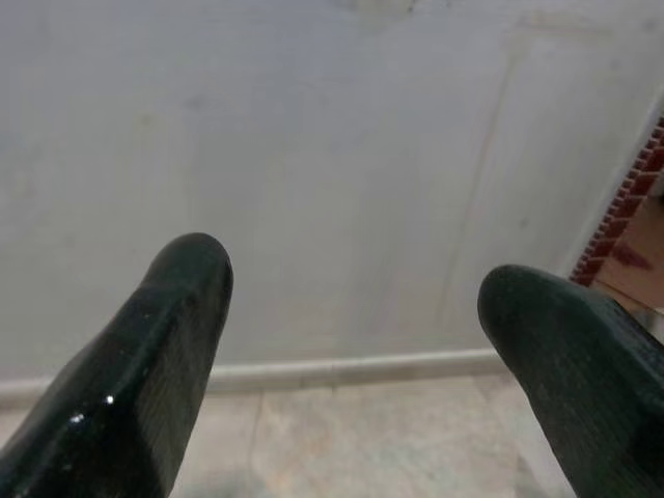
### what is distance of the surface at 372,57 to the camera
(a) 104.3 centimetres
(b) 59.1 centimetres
b

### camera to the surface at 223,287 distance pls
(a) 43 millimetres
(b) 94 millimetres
b

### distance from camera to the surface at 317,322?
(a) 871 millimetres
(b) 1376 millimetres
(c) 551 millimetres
a

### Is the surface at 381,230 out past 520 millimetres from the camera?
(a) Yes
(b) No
a

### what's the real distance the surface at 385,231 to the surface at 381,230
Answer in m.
0.009 metres.

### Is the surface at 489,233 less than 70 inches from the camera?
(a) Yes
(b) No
a

